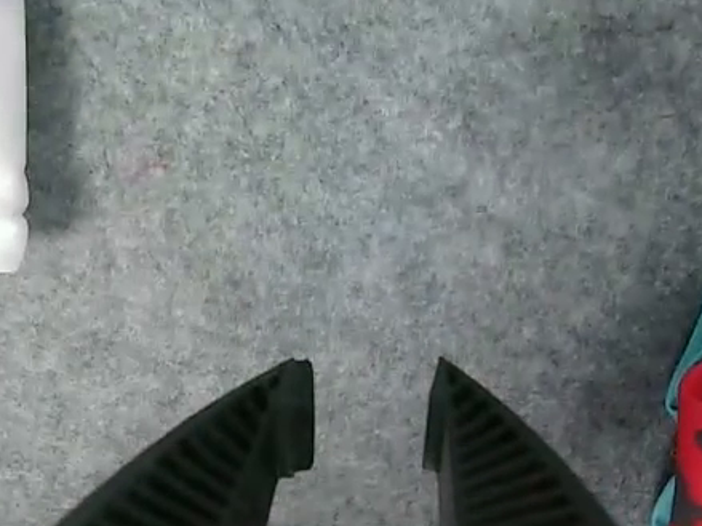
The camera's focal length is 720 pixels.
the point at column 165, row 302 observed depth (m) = 0.24
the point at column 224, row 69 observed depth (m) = 0.22
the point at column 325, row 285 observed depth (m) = 0.24
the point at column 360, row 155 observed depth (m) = 0.23
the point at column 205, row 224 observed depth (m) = 0.23
